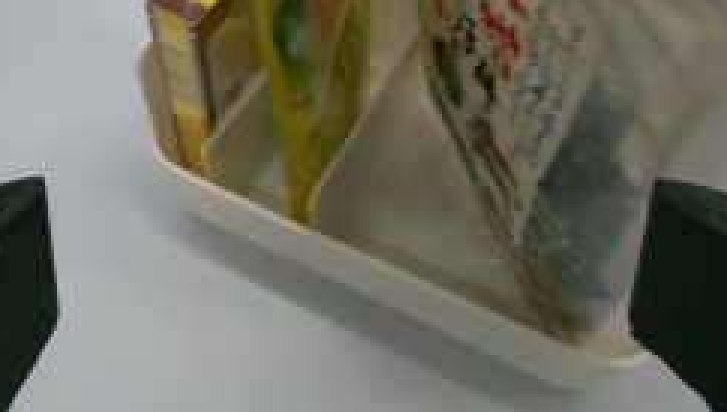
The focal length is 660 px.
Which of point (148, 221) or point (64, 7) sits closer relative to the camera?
point (148, 221)

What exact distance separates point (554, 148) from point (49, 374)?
226mm

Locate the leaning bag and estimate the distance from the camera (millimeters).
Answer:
(551, 85), 183 millimeters

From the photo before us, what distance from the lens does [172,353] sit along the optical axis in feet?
0.93

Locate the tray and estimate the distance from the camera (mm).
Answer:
[371, 278], 271 mm

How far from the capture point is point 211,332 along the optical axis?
11.44 inches

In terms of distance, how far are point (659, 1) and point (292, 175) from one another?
13.4cm

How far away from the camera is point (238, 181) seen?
309mm

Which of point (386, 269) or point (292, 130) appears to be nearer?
point (292, 130)

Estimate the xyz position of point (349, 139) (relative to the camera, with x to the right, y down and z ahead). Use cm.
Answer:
(-0.6, -2.8, 27.6)

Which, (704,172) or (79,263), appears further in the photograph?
(79,263)

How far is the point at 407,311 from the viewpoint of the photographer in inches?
11.29

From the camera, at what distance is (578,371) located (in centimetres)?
26.0

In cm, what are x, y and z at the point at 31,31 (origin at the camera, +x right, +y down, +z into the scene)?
(-21.6, -11.3, 39.5)

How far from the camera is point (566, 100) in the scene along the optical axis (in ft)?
0.60

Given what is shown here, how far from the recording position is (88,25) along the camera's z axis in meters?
0.40

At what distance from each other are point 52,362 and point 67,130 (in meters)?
0.14

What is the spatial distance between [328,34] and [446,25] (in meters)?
0.04

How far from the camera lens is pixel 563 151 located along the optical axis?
194 millimetres
